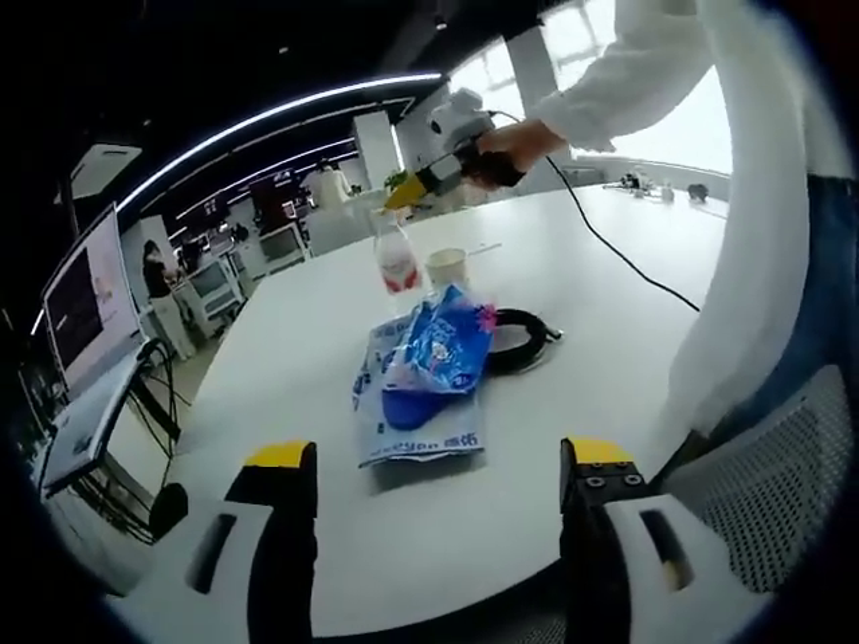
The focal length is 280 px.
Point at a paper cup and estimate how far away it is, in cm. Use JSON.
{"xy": [446, 266], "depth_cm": 38.7}
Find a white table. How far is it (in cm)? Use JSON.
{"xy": [295, 349], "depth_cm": 44.2}
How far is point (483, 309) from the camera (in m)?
0.33
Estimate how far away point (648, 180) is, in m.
1.19
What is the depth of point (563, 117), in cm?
25.4
